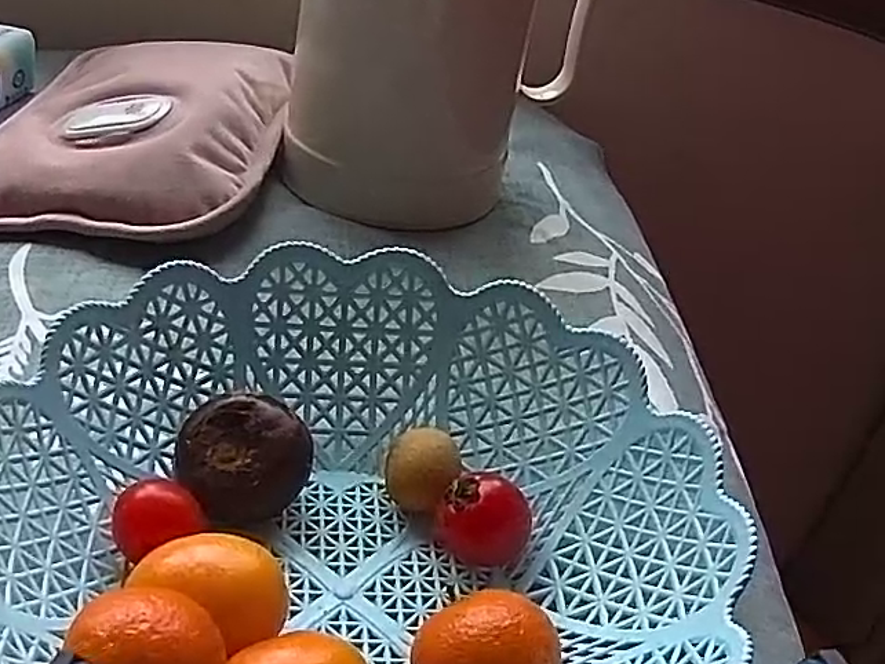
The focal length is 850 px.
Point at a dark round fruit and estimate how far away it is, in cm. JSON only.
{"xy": [244, 452], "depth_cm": 25.3}
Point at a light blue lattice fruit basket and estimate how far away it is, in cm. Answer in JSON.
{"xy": [643, 553], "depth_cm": 25.0}
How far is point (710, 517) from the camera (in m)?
0.235
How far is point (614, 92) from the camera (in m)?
0.671
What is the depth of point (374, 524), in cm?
27.4
